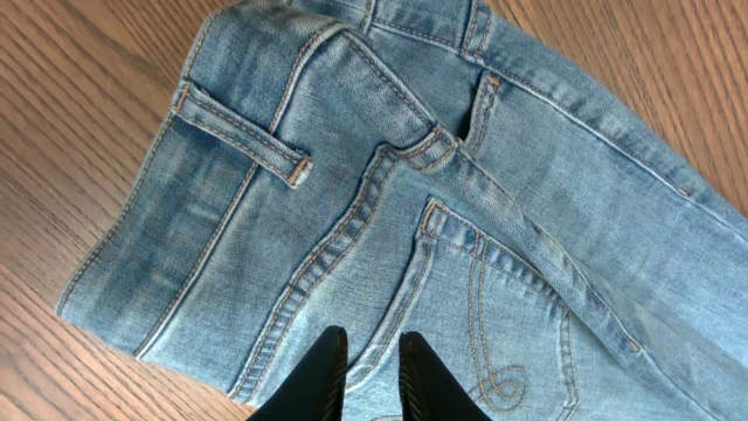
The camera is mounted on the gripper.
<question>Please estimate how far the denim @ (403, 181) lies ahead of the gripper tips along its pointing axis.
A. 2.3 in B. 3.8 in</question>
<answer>B</answer>
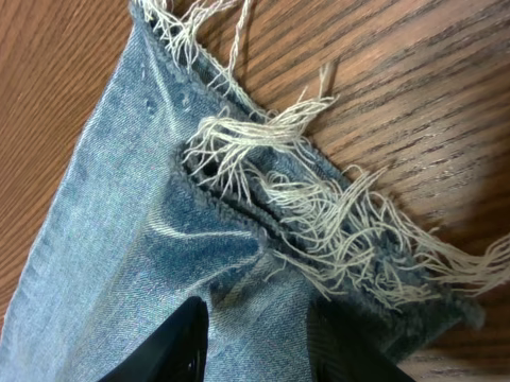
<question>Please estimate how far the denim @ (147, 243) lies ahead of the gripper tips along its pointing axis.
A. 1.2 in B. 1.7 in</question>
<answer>A</answer>
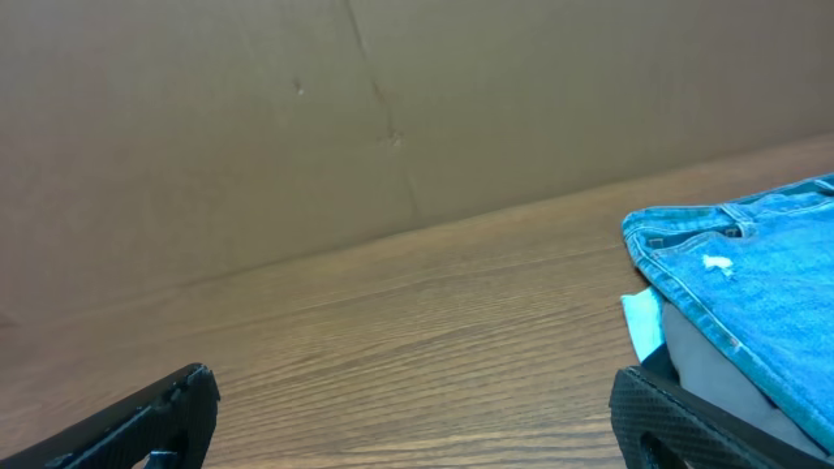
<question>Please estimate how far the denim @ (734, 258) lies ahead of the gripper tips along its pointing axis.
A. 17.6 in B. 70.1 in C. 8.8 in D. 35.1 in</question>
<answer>C</answer>
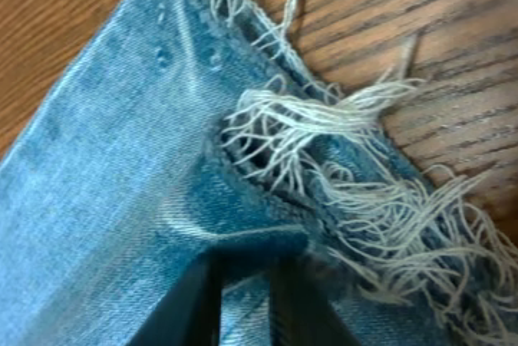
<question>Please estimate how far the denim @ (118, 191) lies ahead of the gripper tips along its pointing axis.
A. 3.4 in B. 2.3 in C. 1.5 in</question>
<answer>C</answer>
